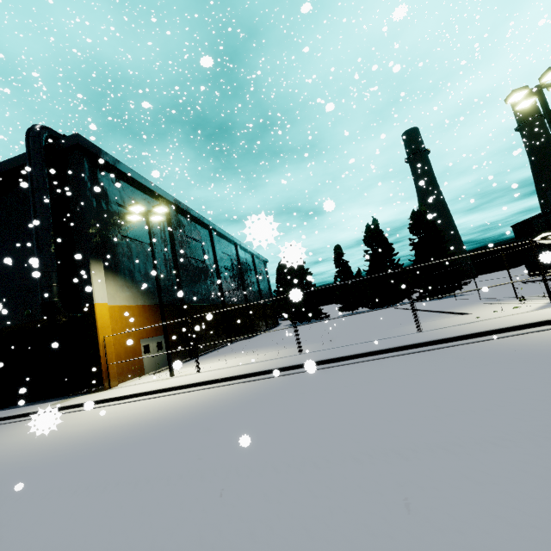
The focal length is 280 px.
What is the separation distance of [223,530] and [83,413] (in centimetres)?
1179

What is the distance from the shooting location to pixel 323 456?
444 centimetres

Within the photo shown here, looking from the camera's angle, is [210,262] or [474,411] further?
[210,262]

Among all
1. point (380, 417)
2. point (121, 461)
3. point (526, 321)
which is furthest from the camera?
point (526, 321)

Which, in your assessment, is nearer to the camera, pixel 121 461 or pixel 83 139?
pixel 121 461

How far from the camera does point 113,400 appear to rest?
12.7m

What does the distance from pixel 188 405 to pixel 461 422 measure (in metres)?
8.14

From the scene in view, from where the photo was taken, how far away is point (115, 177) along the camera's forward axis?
2123 cm

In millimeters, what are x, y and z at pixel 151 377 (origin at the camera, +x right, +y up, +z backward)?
(-7553, -6237, -16844)

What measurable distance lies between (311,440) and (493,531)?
9.70ft

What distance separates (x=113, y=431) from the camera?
27.3 ft

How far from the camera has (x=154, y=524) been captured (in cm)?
366

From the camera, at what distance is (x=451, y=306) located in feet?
67.5

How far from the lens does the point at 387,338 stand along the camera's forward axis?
12.7 metres

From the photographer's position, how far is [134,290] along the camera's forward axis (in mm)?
20344

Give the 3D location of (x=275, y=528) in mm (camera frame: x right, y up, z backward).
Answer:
(5, -2897, -3158)

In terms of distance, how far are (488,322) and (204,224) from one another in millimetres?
30218

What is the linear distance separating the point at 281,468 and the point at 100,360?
1523 centimetres

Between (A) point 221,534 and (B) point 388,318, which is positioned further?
(B) point 388,318

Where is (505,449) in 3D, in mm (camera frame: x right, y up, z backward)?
(3058, -2315, -3658)

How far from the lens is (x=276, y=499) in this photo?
3648 mm

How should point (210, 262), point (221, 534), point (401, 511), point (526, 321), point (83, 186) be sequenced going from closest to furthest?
point (401, 511)
point (221, 534)
point (526, 321)
point (83, 186)
point (210, 262)

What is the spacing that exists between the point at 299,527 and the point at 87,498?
3983 mm
